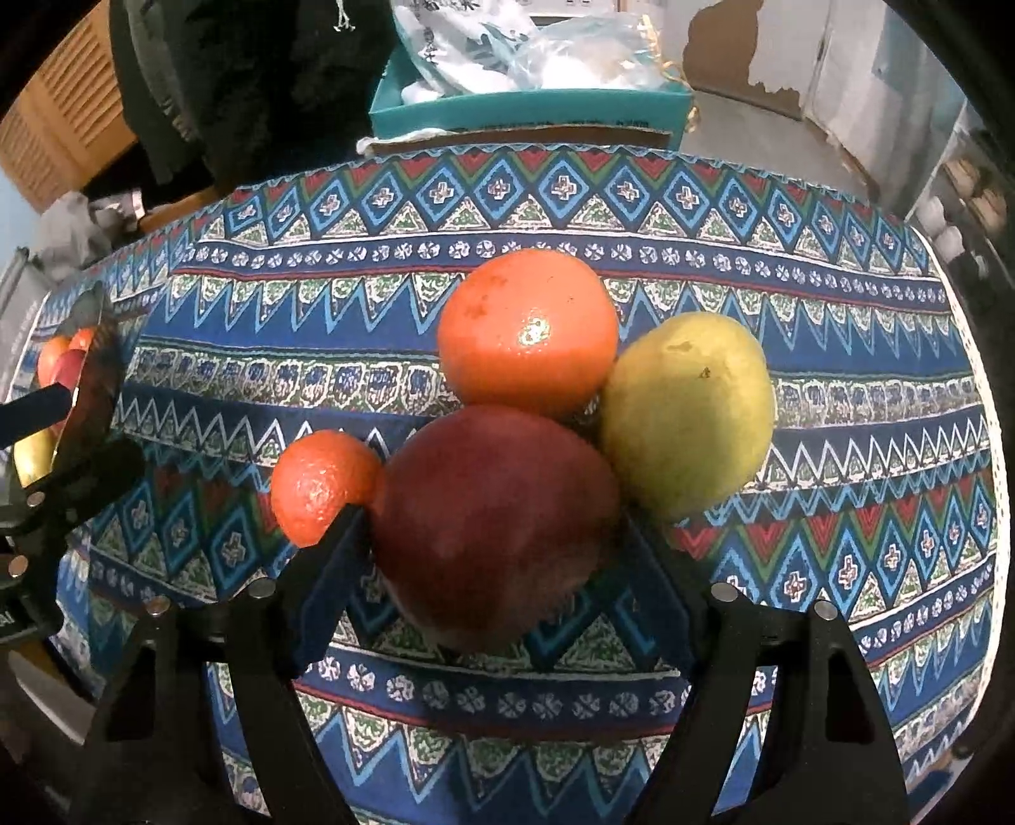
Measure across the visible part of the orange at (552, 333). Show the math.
Actual span ~ 6.0 cm
Edges: (441, 316), (617, 344)
Span in the image = sqrt((617 - 441)**2 + (344 - 316)**2) = 178 px
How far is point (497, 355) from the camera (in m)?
0.121
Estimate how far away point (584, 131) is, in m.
0.330
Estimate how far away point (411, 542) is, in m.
0.093
